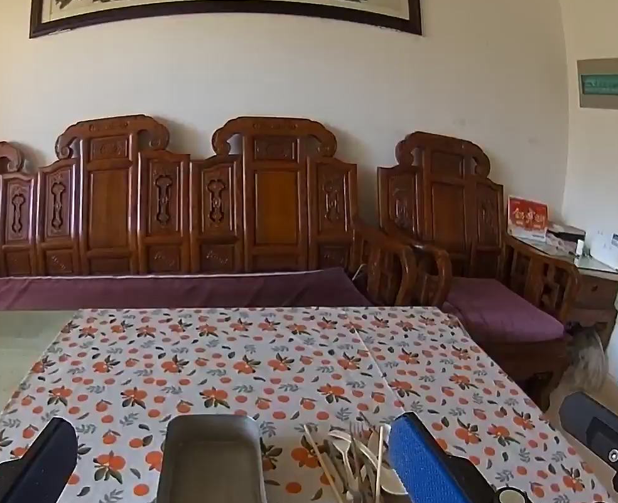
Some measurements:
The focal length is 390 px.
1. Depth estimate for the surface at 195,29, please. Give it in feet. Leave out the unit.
4.8
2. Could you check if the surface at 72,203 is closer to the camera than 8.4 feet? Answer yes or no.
Yes
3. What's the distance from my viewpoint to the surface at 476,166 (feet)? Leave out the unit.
5.8
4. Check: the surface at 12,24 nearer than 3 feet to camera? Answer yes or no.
No
